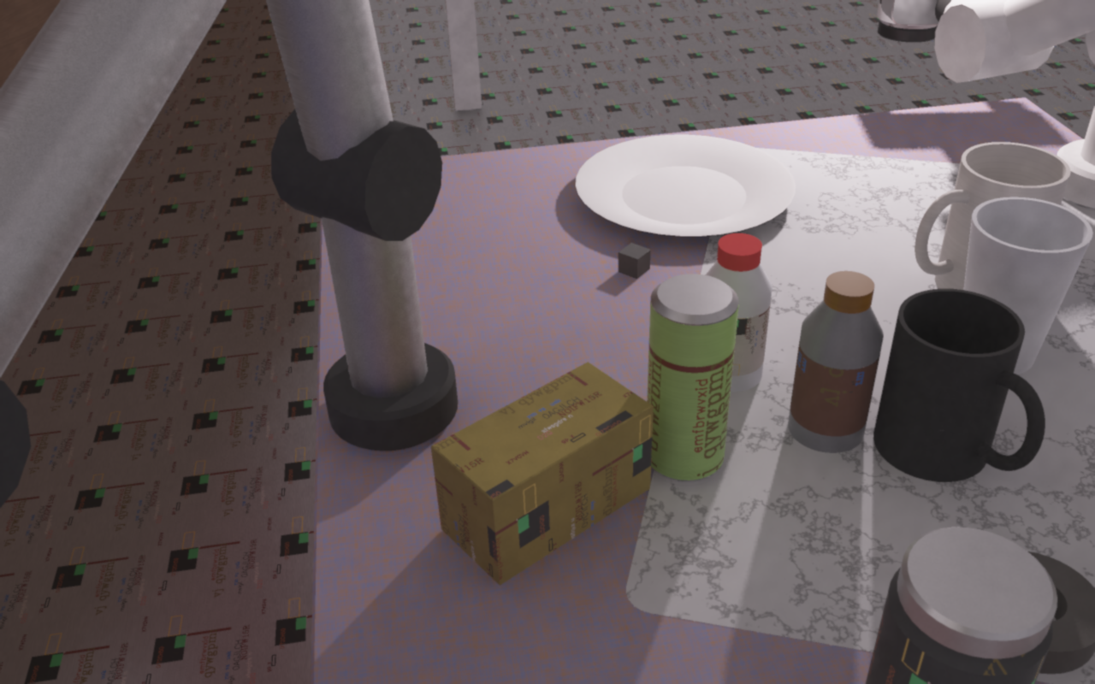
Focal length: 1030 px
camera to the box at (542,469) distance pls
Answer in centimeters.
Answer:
Around 59.3 centimetres.
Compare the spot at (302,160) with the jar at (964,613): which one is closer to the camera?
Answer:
The jar at (964,613).
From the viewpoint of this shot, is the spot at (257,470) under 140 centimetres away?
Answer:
No.
